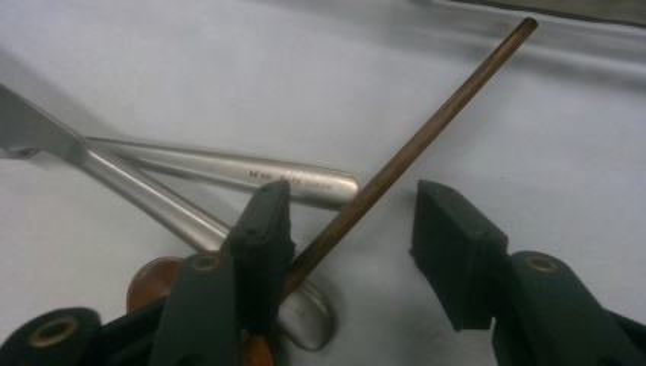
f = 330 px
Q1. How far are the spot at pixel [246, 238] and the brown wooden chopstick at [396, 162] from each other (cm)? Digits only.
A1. 6.2

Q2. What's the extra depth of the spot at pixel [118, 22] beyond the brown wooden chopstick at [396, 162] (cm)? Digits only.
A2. 3.1

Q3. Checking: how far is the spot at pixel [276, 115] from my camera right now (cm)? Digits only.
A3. 12.4

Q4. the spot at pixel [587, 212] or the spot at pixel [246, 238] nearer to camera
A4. spot at pixel [246, 238]

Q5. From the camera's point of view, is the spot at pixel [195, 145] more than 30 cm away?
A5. No.

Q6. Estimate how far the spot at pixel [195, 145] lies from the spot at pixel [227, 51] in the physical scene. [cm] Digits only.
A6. 4.0

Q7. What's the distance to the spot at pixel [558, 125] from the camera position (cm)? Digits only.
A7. 10.7

